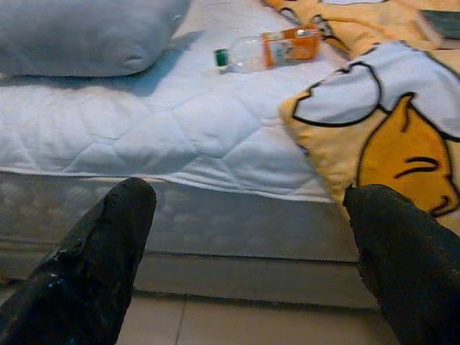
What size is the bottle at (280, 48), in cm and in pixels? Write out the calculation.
Physical span ≈ 16.7 cm
Edge pixels: (216, 60), (318, 41)
Span in the image = √((318 − 216)² + (60 − 41)²) = 104 px
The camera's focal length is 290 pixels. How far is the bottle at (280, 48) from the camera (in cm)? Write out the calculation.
Depth = focal length × physical span / span in the image = 290 × 16.7 / 104 = 46.6 cm
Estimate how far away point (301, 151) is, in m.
0.41
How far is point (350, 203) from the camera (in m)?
0.10
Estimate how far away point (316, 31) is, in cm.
45.7
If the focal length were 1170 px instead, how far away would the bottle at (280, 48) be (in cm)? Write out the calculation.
Depth = focal length × physical span / span in the image = 1170 × 16.7 / 104 = 187.9 cm
